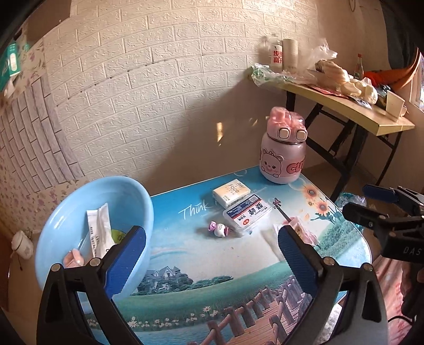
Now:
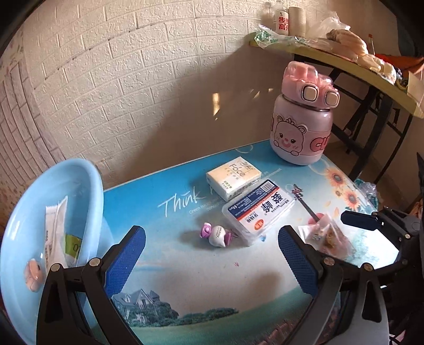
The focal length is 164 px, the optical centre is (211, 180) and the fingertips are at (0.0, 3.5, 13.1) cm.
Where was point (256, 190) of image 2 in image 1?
[245, 201]
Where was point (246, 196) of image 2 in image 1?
[238, 205]
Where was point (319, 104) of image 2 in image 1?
[291, 139]
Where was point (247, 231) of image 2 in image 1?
[238, 226]
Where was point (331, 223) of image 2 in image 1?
[298, 223]
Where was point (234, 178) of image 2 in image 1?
[231, 194]
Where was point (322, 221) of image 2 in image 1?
[292, 221]
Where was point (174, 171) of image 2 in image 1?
[188, 189]
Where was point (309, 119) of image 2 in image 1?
[284, 151]
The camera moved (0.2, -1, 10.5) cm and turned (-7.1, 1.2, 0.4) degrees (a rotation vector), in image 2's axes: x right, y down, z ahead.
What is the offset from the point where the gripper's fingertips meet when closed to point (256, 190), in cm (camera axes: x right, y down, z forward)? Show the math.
Match in image 1: (245, 201)
Lens distortion: small
Without the rotation = (245, 201) rotated by (7.1, -1.2, -0.4) degrees = (241, 180)
Disparity in x = 241 − 256 = -15 px
Pixels from centre = 241 − 211 = 30 px
Depth = (focal length × move right − pixels from centre × move ahead) ÷ disparity = (164 × 0.2 − 30 × 10.5) ÷ (-15) = (32.8 − 315) ÷ (-15) = -282.2 ÷ (-15) = 18.8 cm
Right of the camera ≈ 5.2 cm
Down from the camera ≈ 1.3 cm
Offset = (right, down, depth) − fingertips = (5.2, 1.3, 18.8) − (0.0, 3.5, 13.1) = (5.2, -2.2, 5.7) cm
Would the fingertips close on that exact spot? no
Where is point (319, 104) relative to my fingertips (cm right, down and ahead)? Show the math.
Match in image 1: (291, 139)
Lens distortion: too large to triangulate
Estimated depth ≈ 16.7 cm
Right of the camera ≈ 14.4 cm
Down from the camera ≈ -10.2 cm
Offset = (right, down, depth) − fingertips = (14.4, -10.2, 16.7) − (0.0, 3.5, 13.1) = (14.4, -13.7, 3.6) cm
Would the fingertips close on that exact spot? no
